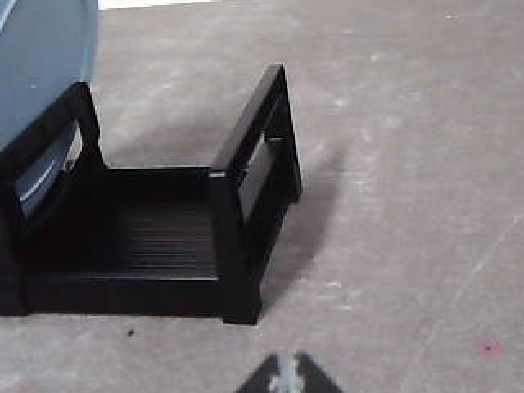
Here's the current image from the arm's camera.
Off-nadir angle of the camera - 60 degrees
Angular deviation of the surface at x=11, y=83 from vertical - 23 degrees
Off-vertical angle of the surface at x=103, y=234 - 89 degrees
